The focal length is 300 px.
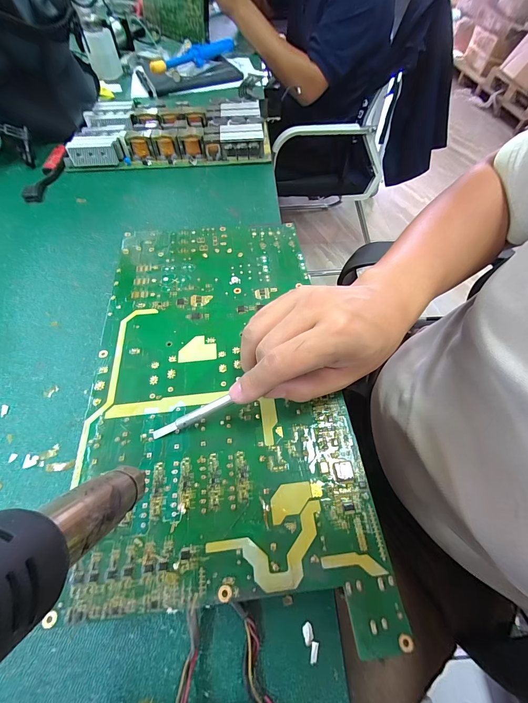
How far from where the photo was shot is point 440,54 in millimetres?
824

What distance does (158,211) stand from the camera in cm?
43.0

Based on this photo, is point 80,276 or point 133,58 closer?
point 80,276

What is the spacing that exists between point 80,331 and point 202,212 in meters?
0.238

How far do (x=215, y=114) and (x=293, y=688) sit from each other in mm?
715

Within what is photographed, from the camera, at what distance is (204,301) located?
0.947ft

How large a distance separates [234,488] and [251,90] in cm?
68.5

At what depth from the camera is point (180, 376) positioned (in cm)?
24.4

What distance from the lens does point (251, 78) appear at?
1.813 feet

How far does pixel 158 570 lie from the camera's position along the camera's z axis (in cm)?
17.4

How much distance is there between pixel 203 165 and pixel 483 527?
23.14 inches

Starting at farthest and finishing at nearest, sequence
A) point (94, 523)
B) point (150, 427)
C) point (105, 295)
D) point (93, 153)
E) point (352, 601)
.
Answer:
1. point (93, 153)
2. point (105, 295)
3. point (150, 427)
4. point (352, 601)
5. point (94, 523)

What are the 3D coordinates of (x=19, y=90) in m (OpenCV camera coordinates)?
(-0.393, -0.421, 0.480)

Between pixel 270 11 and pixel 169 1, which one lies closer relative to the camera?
pixel 169 1

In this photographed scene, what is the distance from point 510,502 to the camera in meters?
0.226

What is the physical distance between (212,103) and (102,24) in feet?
1.260

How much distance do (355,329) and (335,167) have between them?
1124 mm

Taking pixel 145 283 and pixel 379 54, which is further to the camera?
pixel 379 54

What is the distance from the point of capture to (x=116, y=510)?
0.131m

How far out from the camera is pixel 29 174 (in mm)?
493

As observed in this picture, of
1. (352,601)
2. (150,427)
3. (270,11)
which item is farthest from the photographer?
(270,11)

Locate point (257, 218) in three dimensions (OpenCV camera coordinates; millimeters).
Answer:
(-9, -186, 417)

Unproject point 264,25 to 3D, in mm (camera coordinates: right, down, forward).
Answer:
(2, -813, 744)
